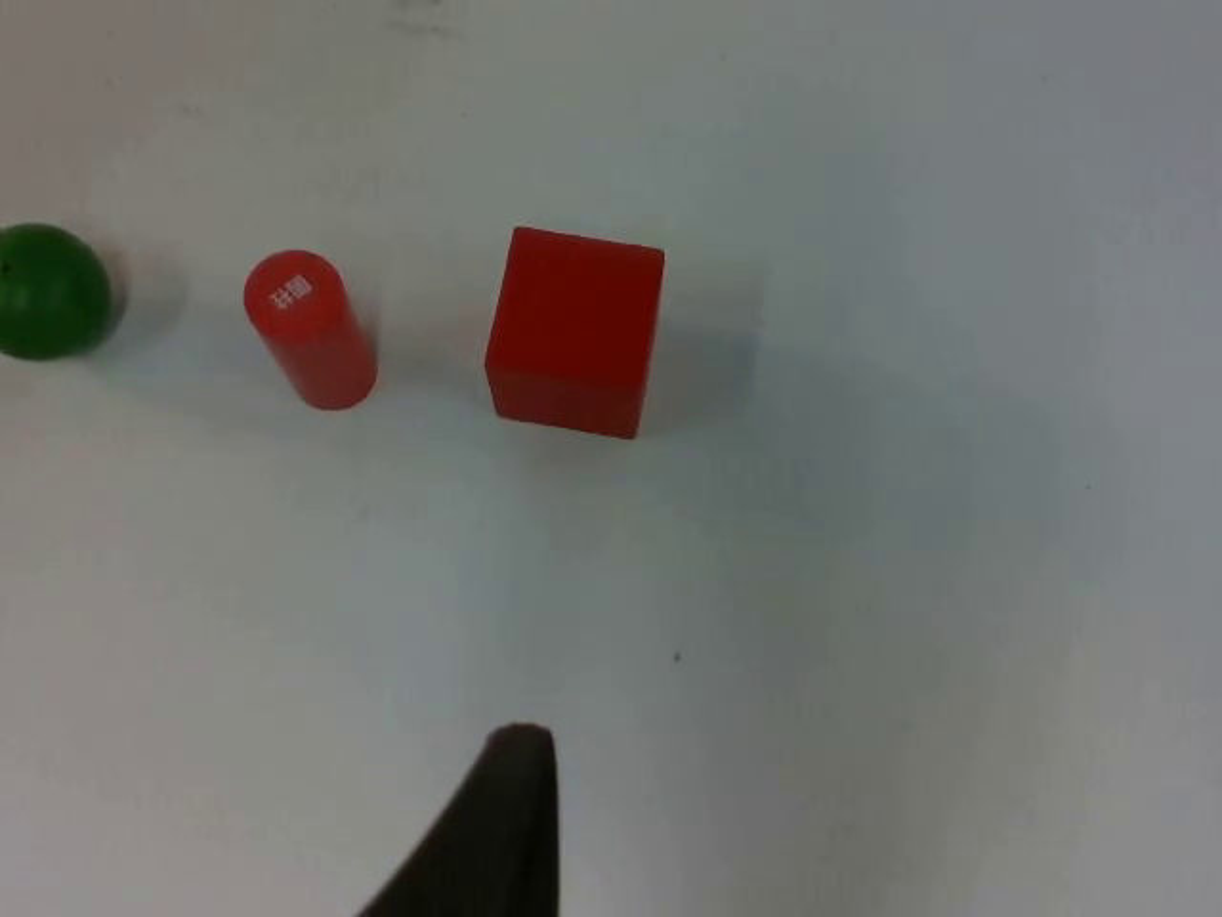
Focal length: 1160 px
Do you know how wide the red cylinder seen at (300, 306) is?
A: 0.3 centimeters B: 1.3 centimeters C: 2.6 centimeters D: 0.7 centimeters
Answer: C
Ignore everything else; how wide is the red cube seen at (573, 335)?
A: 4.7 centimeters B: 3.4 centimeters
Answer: A
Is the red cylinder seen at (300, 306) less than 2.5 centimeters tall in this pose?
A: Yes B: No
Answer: B
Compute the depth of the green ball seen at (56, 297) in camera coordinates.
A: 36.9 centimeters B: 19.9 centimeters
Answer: A
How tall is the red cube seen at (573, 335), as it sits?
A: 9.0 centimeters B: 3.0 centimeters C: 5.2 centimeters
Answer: C
